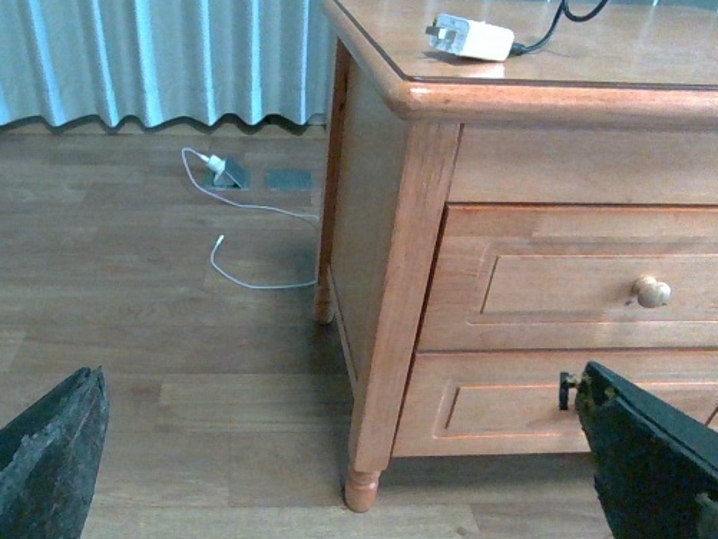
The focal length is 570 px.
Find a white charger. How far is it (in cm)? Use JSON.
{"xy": [455, 35], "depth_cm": 39.7}
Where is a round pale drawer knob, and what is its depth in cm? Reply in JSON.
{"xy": [652, 293], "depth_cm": 47.5}
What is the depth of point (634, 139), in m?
0.406
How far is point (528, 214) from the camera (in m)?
0.440
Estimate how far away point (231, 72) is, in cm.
165.1
